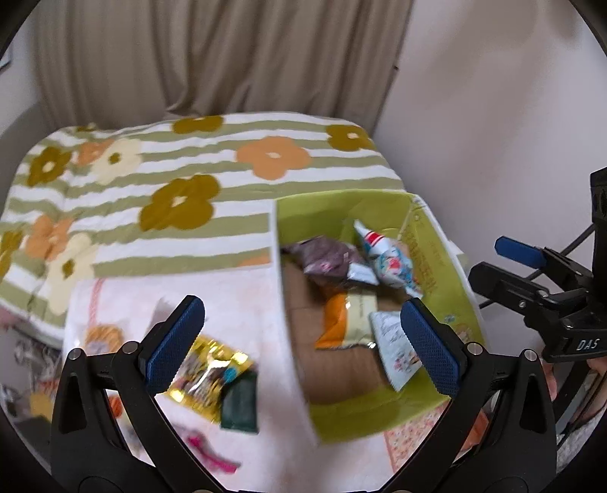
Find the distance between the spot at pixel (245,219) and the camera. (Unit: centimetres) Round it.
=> 70 cm.
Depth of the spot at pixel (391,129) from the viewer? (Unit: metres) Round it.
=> About 1.18 m from the camera.
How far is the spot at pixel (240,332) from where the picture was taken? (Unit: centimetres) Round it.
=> It's 32 cm away.
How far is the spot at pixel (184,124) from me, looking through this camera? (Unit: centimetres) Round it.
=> 95 cm from the camera.
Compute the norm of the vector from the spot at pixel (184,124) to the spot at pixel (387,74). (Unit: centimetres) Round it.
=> My estimate is 113 cm.
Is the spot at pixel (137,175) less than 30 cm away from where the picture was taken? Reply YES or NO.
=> NO
